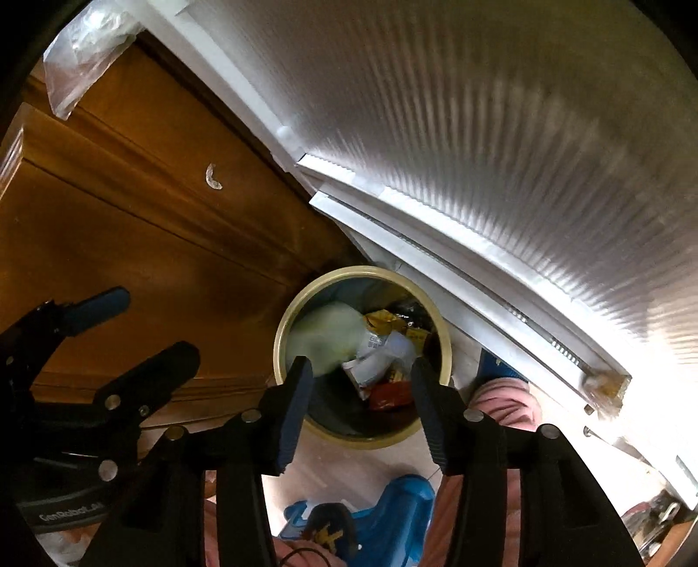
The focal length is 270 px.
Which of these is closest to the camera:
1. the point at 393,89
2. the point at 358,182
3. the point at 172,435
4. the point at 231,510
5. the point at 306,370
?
the point at 231,510

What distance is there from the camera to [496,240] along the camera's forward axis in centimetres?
13.8

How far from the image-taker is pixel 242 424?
2.77 inches

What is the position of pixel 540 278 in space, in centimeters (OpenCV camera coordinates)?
(10.8, -1.0, 13.1)

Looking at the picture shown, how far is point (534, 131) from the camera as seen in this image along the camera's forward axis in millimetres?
60

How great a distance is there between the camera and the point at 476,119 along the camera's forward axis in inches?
2.92

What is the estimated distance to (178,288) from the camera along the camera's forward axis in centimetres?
24.8

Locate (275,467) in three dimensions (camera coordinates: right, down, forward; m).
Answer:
(-0.023, 0.048, 0.062)

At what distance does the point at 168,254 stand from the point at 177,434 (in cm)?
21.8

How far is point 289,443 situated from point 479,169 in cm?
12.9

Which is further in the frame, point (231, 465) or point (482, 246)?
point (482, 246)

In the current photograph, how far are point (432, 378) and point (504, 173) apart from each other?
8.8 centimetres

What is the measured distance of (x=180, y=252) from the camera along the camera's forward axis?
0.745 ft

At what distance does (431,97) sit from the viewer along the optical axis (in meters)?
0.08

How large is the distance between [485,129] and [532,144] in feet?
0.06

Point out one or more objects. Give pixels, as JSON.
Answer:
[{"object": "pale green can", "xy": [325, 338]}]

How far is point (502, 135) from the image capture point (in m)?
0.07

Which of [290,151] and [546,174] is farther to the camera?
[290,151]
